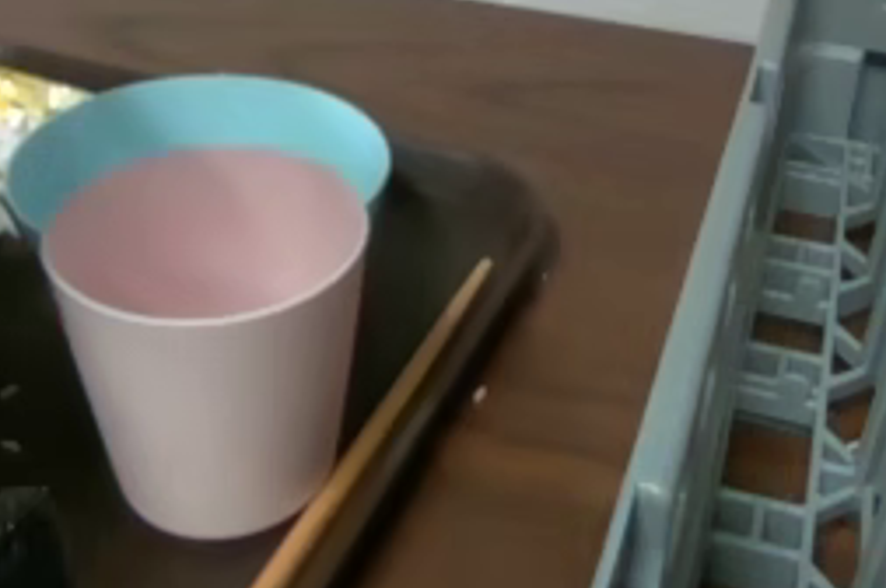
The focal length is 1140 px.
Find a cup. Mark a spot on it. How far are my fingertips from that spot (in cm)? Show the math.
Where the fingertips would meet: at (604, 583), depth ~ 9.5 cm
Cup: at (208, 243), depth ~ 30.3 cm
Ahead = object depth - fingertip depth = 30.3 - 9.5 = 20.8 cm
Right of the fingertips ~ -10.6 cm
Down from the fingertips ~ -1.4 cm
Straight-line distance = sqrt(ahead**2 + right**2 + down**2) = sqrt(20.8**2 + (-10.6)**2 + (-1.4)**2) = 23.4 cm
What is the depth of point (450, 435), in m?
0.34
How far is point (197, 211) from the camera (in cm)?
30.0
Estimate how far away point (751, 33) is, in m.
0.62
